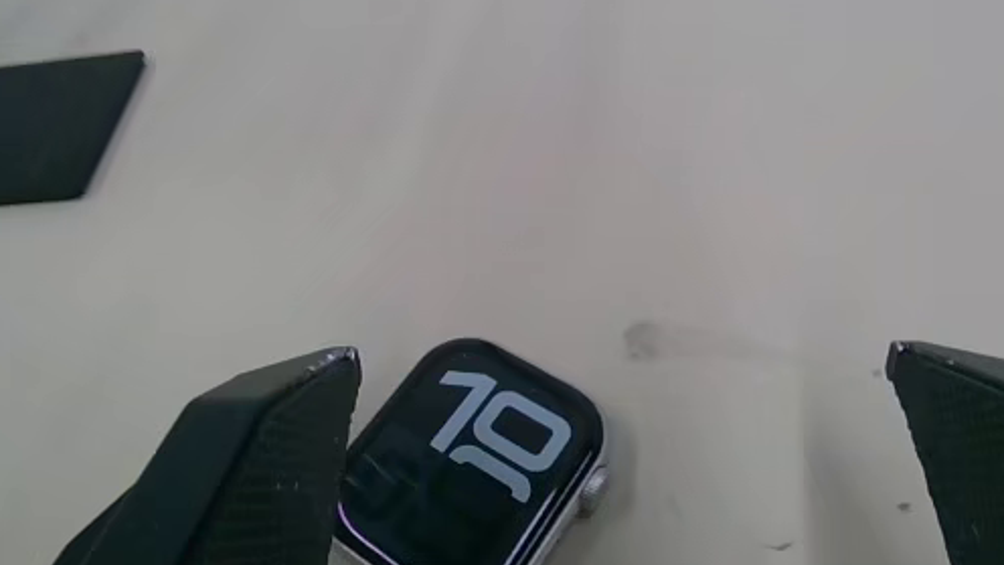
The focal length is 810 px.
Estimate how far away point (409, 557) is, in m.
0.11
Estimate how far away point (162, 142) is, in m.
0.20
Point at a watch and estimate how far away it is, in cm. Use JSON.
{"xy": [478, 462], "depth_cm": 12.0}
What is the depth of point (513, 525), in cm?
11.4
